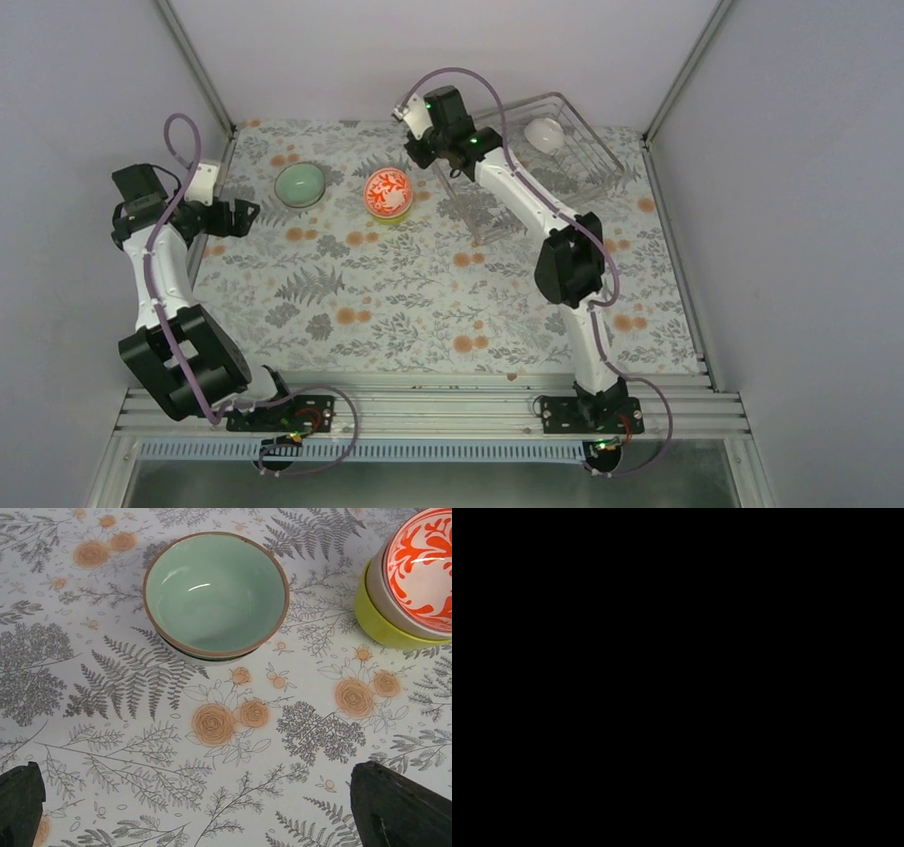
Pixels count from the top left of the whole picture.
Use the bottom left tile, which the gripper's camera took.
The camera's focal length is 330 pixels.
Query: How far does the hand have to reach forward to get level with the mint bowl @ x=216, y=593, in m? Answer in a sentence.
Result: The remaining forward travel before the fingers are even with the mint bowl @ x=216, y=593 is 0.24 m.
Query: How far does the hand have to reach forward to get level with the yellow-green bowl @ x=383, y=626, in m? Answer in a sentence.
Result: The remaining forward travel before the fingers are even with the yellow-green bowl @ x=383, y=626 is 0.23 m.
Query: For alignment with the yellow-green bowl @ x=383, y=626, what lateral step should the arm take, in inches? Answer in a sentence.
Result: Measured sideways from the fingers, the position of the yellow-green bowl @ x=383, y=626 is 7 in right.
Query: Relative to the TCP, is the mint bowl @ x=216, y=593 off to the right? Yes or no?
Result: yes
